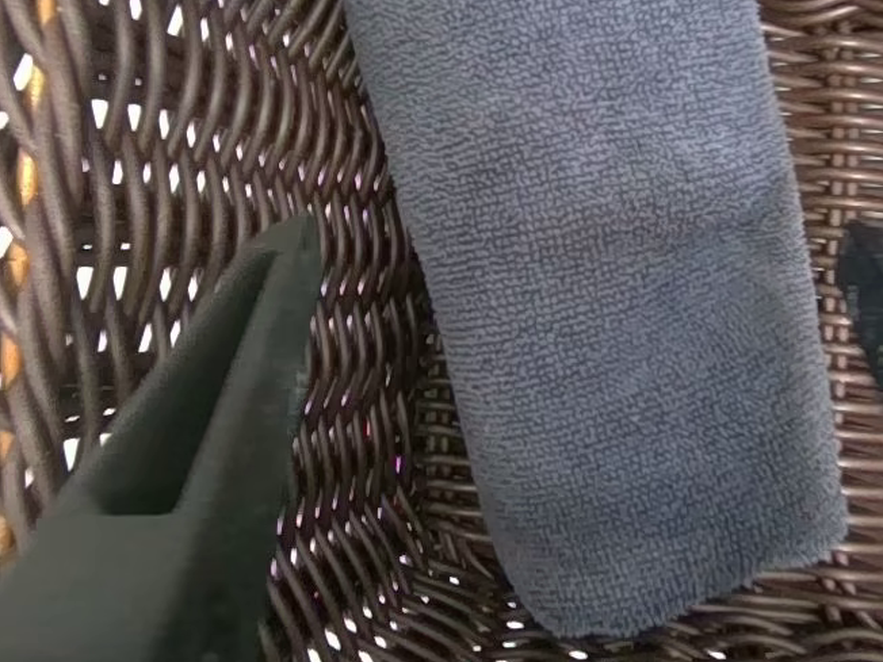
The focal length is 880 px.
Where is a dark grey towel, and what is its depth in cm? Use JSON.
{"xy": [569, 54], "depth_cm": 13.0}
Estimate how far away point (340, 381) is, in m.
0.169
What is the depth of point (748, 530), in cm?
14.5
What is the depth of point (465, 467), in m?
0.194
